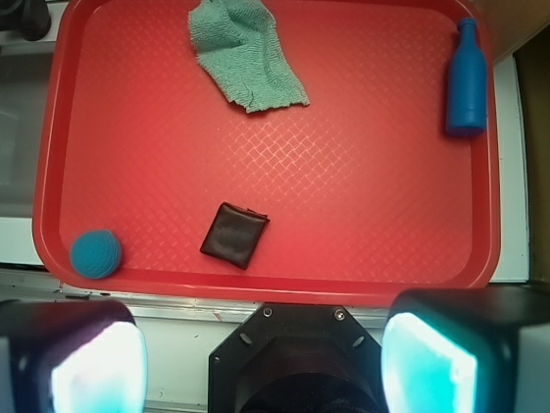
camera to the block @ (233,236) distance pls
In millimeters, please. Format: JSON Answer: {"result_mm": 277}
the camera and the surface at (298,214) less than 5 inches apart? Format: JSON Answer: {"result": false}
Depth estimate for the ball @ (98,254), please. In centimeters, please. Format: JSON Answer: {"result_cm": 25.9}
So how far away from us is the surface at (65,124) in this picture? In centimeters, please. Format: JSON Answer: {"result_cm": 28.9}
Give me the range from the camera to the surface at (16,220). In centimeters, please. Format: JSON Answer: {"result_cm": 29.4}
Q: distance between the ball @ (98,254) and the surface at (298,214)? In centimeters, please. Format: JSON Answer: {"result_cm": 17.6}
